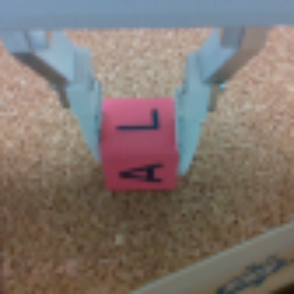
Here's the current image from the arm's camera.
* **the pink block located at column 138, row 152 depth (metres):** 0.17
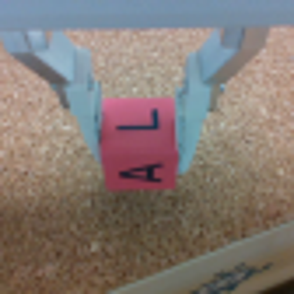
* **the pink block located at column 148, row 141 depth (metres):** 0.17
